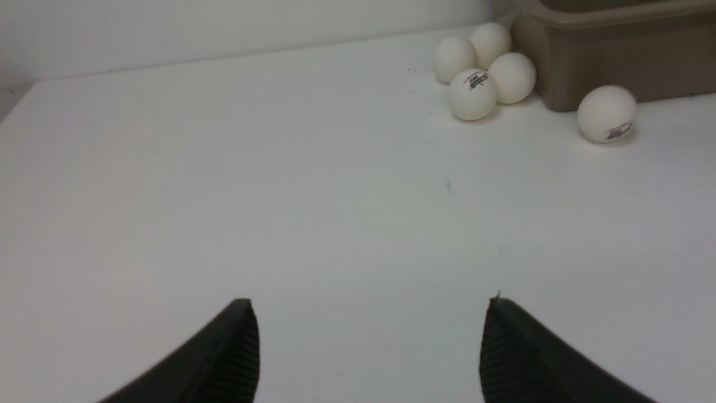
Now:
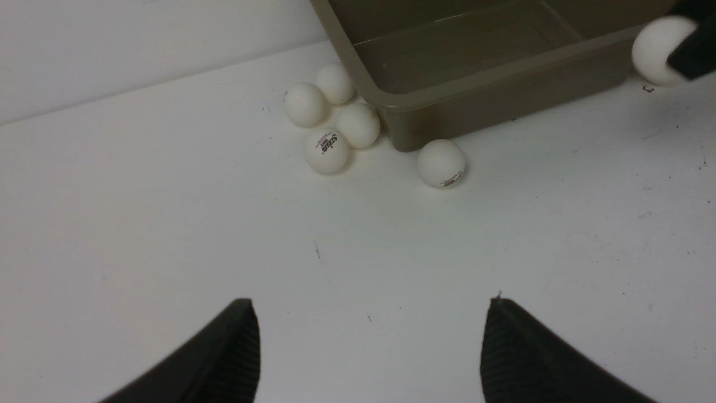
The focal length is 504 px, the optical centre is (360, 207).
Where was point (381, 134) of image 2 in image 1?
[534, 92]
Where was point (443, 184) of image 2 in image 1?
[607, 135]
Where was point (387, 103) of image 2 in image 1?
[557, 19]
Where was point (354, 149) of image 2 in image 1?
[501, 104]
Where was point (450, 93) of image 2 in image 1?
[633, 16]
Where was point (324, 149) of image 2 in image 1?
[473, 85]
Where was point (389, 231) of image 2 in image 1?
[535, 176]
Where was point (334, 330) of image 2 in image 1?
[461, 254]
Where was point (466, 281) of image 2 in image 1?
[632, 232]
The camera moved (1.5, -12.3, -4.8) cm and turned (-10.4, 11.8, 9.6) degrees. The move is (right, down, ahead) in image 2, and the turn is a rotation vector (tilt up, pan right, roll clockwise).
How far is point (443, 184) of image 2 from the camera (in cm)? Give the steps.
In image 1: (607, 135)
Lens distortion: small
Corrected for the turn = (607, 135) rotated by (10.4, -11.8, -9.6) degrees = (475, 16)
Parallax in y = 16 - 184 = -168 px
Pixels from centre = 16 - 207 = -191 px
Depth = (focal length * move down - pixels from centre * move ahead) / parallax = (504 * (-12.3) - (-191) * (-4.8)) / (-168) = (-6199.2 - 916.8) / (-168) = -7116 / (-168) = 42.4 cm
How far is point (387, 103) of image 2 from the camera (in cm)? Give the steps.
In image 1: (557, 19)
Lens distortion: small
Corrected for the turn = (557, 19) rotated by (10.4, -11.8, -9.6) degrees = (415, -104)
Parallax in y = -104 - 103 = -207 px
Pixels from centre = -104 - 207 = -311 px
Depth = (focal length * move down - pixels from centre * move ahead) / parallax = (504 * (-12.3) - (-311) * (-4.8)) / (-207) = (-6199.2 - 1492.8) / (-207) = -7692 / (-207) = 37.2 cm
